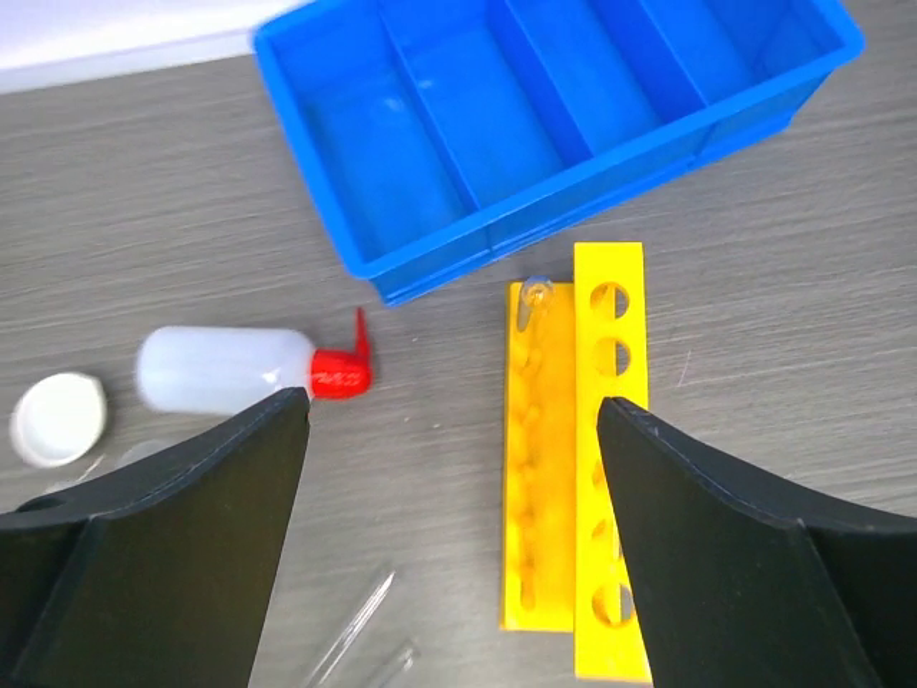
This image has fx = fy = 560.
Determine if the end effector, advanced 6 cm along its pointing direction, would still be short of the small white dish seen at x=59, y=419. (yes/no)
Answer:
yes
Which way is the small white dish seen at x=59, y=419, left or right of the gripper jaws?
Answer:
left
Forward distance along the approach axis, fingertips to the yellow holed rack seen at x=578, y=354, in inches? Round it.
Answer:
4 in
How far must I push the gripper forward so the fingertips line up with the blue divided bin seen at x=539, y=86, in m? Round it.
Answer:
0.32 m
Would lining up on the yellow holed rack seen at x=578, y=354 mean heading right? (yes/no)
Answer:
yes
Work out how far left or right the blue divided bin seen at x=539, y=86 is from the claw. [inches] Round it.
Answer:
2 in right
